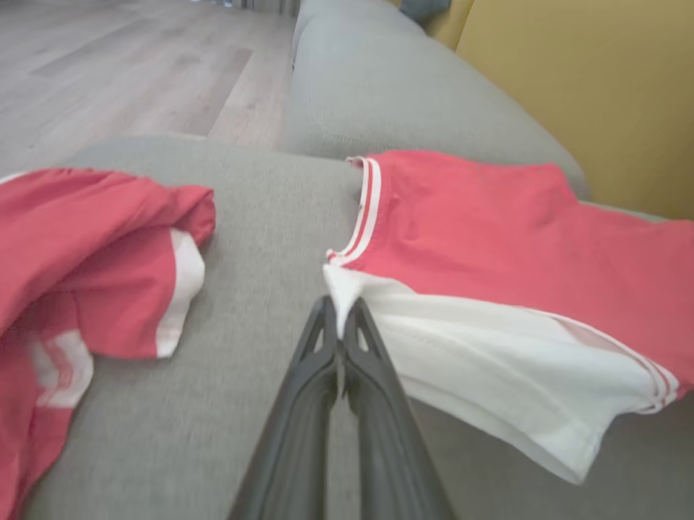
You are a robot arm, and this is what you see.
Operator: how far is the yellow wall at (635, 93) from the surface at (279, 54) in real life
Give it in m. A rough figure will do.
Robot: 2.02
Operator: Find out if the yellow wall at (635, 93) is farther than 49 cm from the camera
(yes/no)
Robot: Yes
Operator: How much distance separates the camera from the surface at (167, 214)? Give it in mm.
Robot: 207
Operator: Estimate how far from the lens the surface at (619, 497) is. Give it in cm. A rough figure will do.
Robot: 18
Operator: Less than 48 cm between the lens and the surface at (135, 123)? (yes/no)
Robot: No
